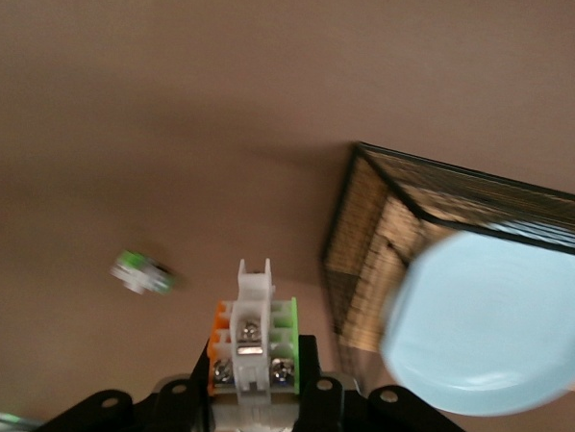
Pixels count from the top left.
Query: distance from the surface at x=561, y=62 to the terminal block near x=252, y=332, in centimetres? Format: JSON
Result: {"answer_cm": 45.4}
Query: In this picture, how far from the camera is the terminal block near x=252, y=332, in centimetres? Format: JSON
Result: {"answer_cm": 11.6}
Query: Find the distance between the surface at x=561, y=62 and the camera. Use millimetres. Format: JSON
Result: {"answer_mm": 392}
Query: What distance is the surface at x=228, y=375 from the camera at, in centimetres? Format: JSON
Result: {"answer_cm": 12.2}
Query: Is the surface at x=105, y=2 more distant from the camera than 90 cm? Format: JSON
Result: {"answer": false}
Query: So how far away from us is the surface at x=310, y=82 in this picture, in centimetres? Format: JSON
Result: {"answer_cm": 40.4}
